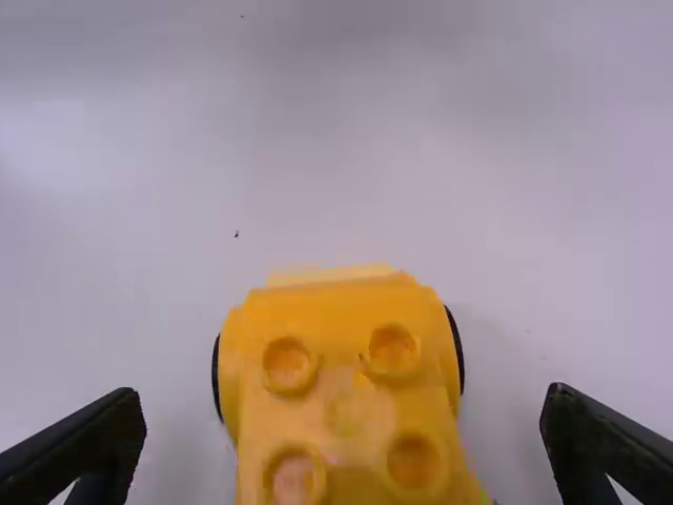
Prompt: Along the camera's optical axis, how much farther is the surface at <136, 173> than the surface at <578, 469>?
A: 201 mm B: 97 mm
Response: B

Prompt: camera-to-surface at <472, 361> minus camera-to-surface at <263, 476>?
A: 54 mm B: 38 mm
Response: A

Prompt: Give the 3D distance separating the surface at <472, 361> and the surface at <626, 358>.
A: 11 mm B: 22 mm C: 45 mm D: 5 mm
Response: C

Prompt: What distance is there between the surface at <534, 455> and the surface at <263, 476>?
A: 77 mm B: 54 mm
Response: A

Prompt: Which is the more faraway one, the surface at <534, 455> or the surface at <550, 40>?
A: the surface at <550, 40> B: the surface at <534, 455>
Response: A

